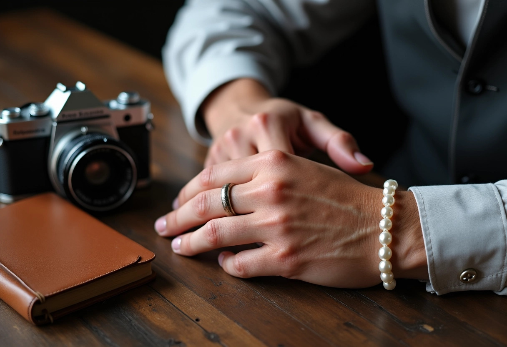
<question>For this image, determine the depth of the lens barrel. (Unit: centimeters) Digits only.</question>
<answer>59.0</answer>
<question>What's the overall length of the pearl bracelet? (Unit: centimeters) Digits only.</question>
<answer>7.0</answer>
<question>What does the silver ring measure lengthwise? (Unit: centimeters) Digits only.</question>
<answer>2.2</answer>
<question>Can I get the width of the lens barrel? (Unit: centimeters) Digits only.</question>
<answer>6.1</answer>
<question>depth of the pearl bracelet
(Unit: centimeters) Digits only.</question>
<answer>50.0</answer>
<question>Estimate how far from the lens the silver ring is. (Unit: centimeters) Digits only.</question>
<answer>52.1</answer>
